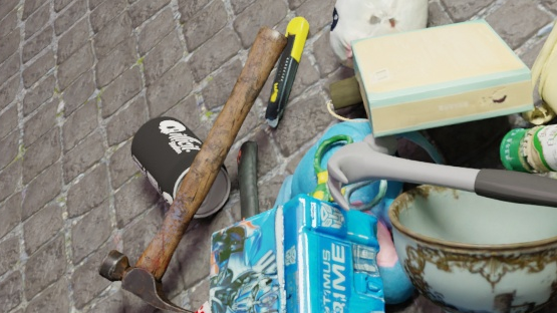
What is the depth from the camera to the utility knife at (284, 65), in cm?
114.7
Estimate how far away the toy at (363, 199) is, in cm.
90.0
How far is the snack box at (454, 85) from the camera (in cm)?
87.5
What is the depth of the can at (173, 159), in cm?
111.2
